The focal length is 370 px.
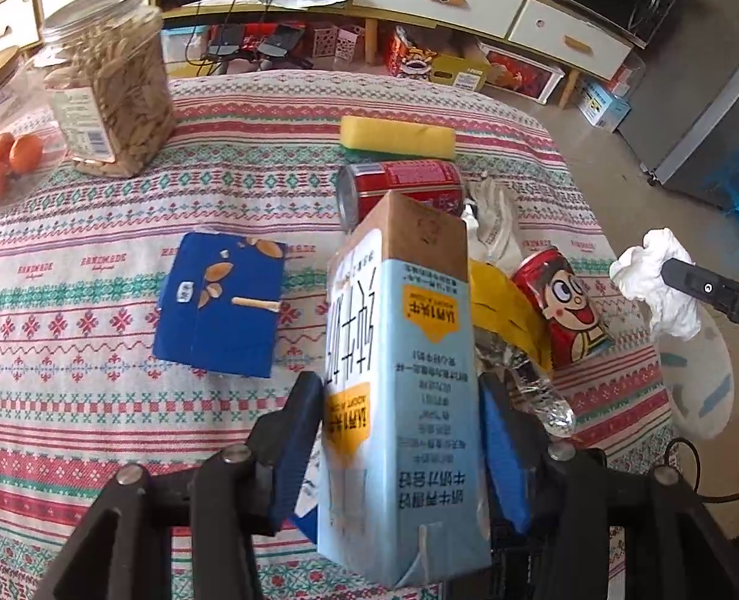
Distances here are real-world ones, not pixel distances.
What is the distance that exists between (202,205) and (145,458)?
178 mm

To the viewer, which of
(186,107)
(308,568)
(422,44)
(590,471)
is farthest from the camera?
(422,44)

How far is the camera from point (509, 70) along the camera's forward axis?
1013 mm

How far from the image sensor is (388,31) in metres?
0.881

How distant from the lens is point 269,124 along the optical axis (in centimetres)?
31.1

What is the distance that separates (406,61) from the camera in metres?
0.869

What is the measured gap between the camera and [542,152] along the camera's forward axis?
0.399m

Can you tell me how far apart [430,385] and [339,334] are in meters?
0.035

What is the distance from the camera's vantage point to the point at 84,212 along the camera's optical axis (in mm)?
230

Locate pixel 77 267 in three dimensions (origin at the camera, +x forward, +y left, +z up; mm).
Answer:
(211, 214, 21)

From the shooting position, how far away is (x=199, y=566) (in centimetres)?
4.6

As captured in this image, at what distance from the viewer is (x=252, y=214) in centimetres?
26.6

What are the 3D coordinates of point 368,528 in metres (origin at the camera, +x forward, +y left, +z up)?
(0.081, 0.001, -0.057)

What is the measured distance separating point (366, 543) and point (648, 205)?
136.7 cm

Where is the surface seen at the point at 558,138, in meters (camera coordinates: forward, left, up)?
(1.025, -0.611, 0.530)

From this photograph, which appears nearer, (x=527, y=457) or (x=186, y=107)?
(x=527, y=457)

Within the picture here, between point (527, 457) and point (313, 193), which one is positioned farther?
point (313, 193)

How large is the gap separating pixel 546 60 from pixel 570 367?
121.2 cm

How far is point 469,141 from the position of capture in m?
0.357

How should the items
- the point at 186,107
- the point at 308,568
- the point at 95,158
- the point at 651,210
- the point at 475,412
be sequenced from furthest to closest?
the point at 651,210 > the point at 186,107 > the point at 95,158 > the point at 308,568 > the point at 475,412

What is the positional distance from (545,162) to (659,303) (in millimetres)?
264

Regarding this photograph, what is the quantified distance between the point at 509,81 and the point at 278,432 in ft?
4.393
